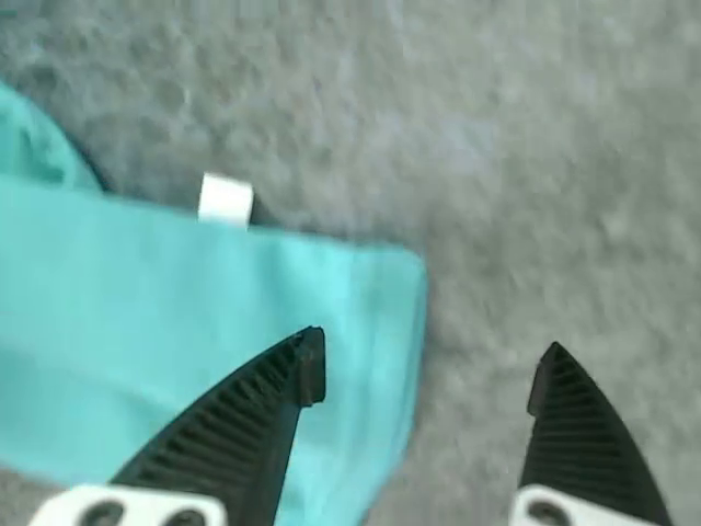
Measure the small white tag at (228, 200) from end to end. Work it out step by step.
Real size ~ 1.5 cm
Endpoints: (199, 195), (252, 204)
Size in pixels = sqrt((252 - 199)**2 + (204 - 195)**2) = 54 px
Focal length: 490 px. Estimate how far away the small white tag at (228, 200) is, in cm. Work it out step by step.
Distance from the camera = focal length * real size / size in pixels = 490 * 1.5 / 54 = 13.6 cm
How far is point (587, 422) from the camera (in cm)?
9.4
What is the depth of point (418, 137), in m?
0.130
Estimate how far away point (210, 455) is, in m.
0.086
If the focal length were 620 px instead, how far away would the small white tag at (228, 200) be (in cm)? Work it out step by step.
Distance from the camera = focal length * real size / size in pixels = 620 * 1.5 / 54 = 17.2 cm
